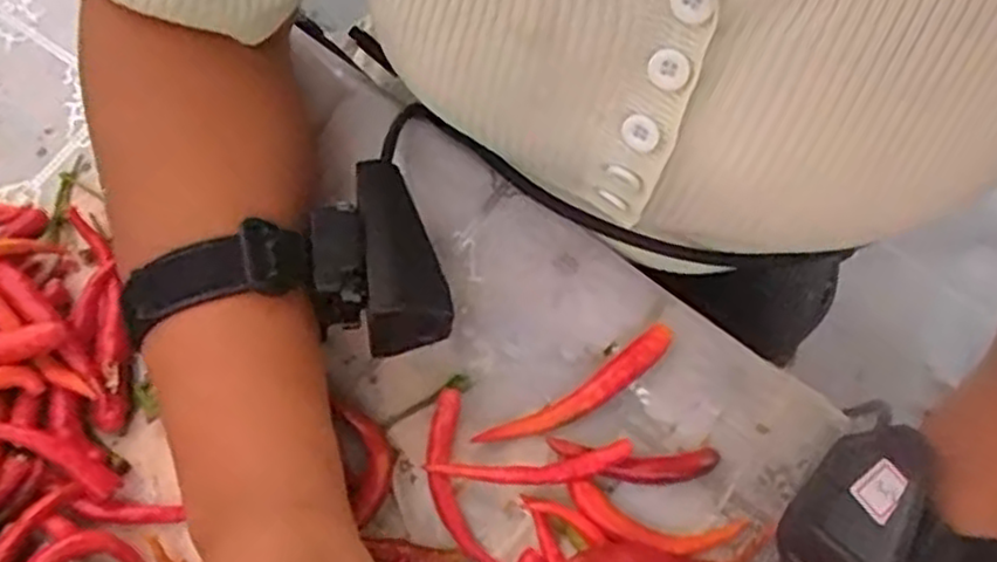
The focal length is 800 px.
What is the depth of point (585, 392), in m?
0.315
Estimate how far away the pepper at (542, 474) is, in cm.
30.8
